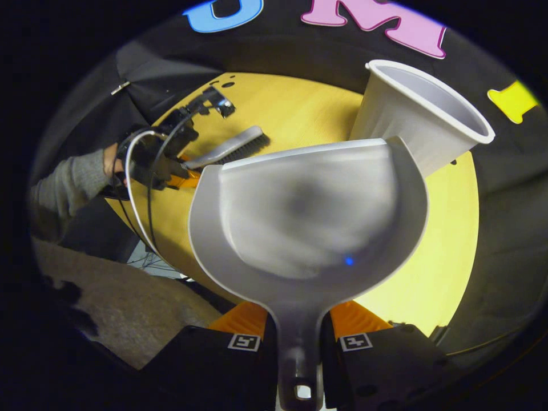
(1) Report the depth value at the surface at [347, 297].
Solution: About 9.9 centimetres
(2) Measure the straight-line distance from the surface at [385, 165] to the surface at [283, 304].
Solution: About 16.2 centimetres
(3) What distance separates the surface at [171, 116] from the surface at [409, 238]?
Solution: About 32.1 centimetres
